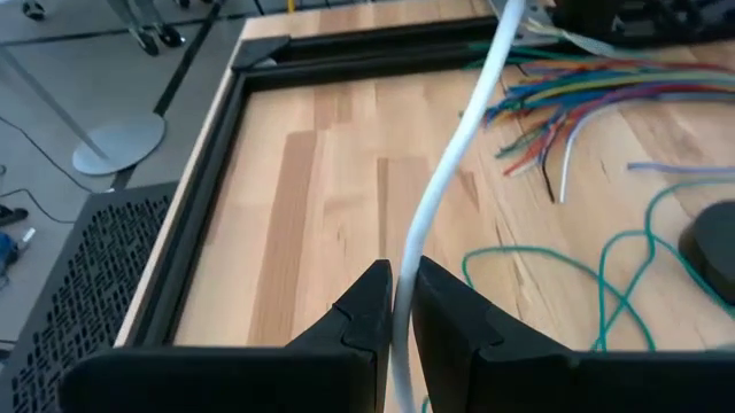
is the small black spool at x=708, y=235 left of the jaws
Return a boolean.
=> False
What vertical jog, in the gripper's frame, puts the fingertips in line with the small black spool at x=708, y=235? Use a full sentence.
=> The TCP, moving up or down in gripper coordinates to center on the small black spool at x=708, y=235, needs to go 0.038 m down.
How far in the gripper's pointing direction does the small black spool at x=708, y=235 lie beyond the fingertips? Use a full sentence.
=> For the fingertips to be even with the small black spool at x=708, y=235, the arm must advance 0.113 m.
